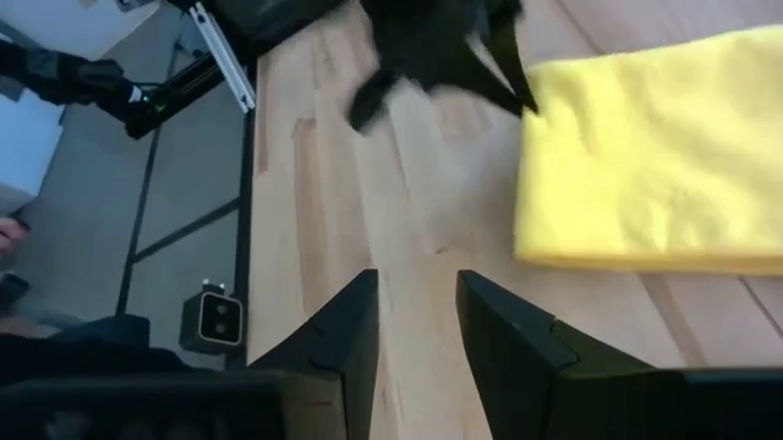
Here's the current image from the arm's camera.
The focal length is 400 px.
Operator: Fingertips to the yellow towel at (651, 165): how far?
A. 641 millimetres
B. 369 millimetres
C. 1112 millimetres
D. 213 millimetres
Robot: D
